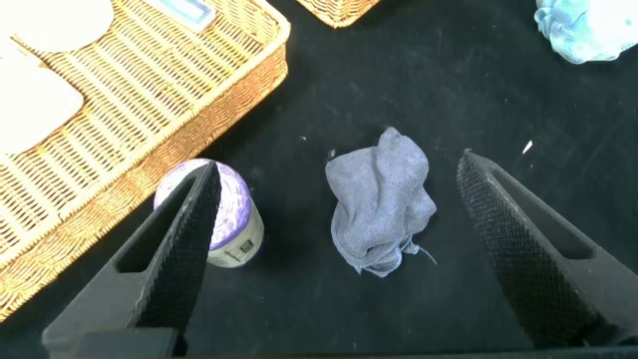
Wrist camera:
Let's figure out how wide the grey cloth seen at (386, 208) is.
~95 millimetres.

